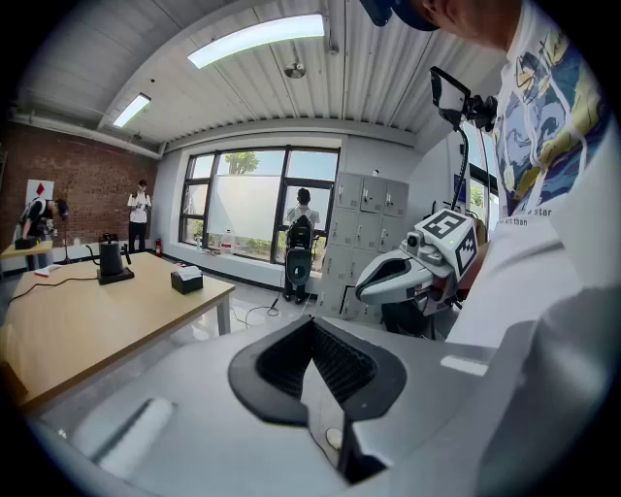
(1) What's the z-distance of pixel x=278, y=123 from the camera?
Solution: 2.01 meters
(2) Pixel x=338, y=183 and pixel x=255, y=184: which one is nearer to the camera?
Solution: pixel x=338, y=183
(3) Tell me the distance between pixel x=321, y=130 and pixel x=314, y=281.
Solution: 2.43 meters
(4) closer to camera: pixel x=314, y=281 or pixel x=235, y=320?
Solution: pixel x=235, y=320
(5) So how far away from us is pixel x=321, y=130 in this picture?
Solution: 2.01 meters
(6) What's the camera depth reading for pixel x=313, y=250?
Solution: 2.46 meters
